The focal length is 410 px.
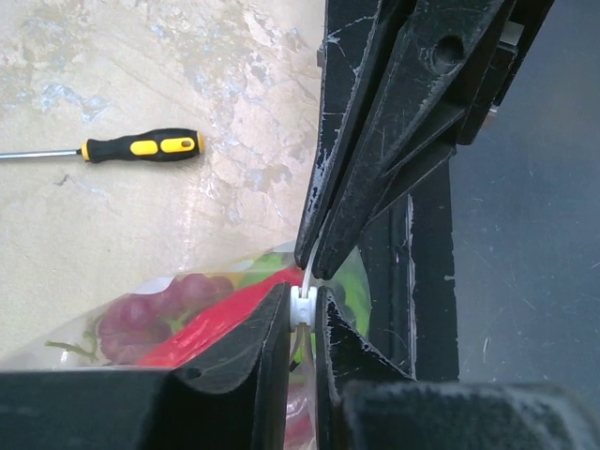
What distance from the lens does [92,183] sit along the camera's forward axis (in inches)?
14.74

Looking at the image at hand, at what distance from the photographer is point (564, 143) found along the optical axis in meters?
0.50

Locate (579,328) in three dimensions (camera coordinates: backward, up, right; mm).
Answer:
(-420, -113, 306)

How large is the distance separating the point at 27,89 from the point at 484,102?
41.2 centimetres

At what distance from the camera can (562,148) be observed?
0.49m

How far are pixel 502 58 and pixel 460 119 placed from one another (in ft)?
0.08

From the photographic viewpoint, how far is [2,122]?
1.231ft

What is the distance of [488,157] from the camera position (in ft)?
1.53

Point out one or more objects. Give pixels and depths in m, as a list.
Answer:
- yellow-and-black screwdriver [142, 146]: 0.369 m
- white zipper [302, 302]: 0.131 m

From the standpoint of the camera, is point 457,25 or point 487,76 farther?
point 487,76

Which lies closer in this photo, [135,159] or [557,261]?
[135,159]

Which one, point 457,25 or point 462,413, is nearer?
point 462,413

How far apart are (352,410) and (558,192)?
540 millimetres

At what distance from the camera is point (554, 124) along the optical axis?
1.653 ft

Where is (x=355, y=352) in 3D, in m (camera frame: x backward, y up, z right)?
(-0.084, -0.027, 0.012)

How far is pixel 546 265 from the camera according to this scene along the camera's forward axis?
0.43 meters

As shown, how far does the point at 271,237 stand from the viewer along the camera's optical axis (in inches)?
15.45

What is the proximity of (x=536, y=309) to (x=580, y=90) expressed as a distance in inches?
13.01
